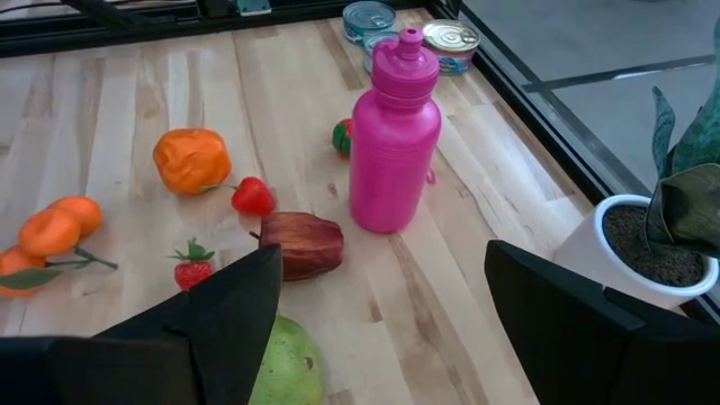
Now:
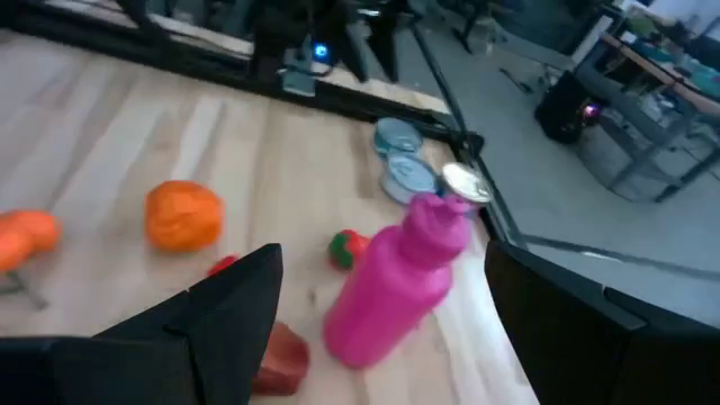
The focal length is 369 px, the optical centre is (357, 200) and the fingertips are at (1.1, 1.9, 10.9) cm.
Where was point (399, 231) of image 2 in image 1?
[375, 87]
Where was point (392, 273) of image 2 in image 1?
[383, 131]
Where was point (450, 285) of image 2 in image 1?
[442, 121]
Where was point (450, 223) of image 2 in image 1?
[413, 56]
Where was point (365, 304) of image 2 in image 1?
[374, 172]
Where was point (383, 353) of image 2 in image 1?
[409, 213]
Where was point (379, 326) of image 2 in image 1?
[392, 184]
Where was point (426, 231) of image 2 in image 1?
[394, 75]
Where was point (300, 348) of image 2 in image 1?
[333, 229]
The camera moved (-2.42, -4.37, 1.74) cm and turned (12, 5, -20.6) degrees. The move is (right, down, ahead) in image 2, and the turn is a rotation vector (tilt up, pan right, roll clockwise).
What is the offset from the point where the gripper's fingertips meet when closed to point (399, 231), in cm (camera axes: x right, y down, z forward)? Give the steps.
In image 1: (375, 87)
Lens distortion: small
With the camera's turn undone = (375, 87) rotated by (-12, -5, 20.6) degrees = (367, 174)
Shift in y = 174 − 231 = -57 px
Pixels from centre = 174 − 200 = -26 px
Depth = (focal length × move down − pixels from centre × move ahead) ÷ shift = (369 × (-4.37) − (-26) × 1.74) ÷ (-57) = (-1612.53 − (-45.24)) ÷ (-57) = -1567.29 ÷ (-57) = 27.5 cm
Right of the camera = (x − centre x) × depth ÷ focal length = (399 − 357) × 27.5 ÷ 369 = 3.1 cm
Down from the camera = (y − centre y) × depth ÷ focal length = (231 − 200) × 27.5 ÷ 369 = 2.3 cm
Offset = (right, down, depth) − fingertips = (3.1, 2.3, 27.5) − (1.1, 1.9, 10.9) = (2.0, 0.4, 16.6) cm
Between the fingers? no
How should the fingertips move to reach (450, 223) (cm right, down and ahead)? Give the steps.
In image 1: (413, 56)
Lens distortion: small
With the camera's turn undone = (413, 56) rotated by (-12, -5, 20.6) degrees = (410, 160)
Shift in y = 160 − 223 = -63 px
Pixels from centre = 160 − 200 = -40 px
Depth = (focal length × move down − pixels from centre × move ahead) ÷ shift = (369 × (-4.37) − (-40) × 1.74) ÷ (-63) = (-1612.53 − (-69.6)) ÷ (-63) = -1542.93 ÷ (-63) = 24.5 cm
Right of the camera = (x − centre x) × depth ÷ focal length = (450 − 357) × 24.5 ÷ 369 = 6.2 cm
Down from the camera = (y − centre y) × depth ÷ focal length = (223 − 200) × 24.5 ÷ 369 = 1.5 cm
Offset = (right, down, depth) − fingertips = (6.2, 1.5, 24.5) − (1.1, 1.9, 10.9) = (5.1, -0.4, 13.6) cm
Between the fingers? no
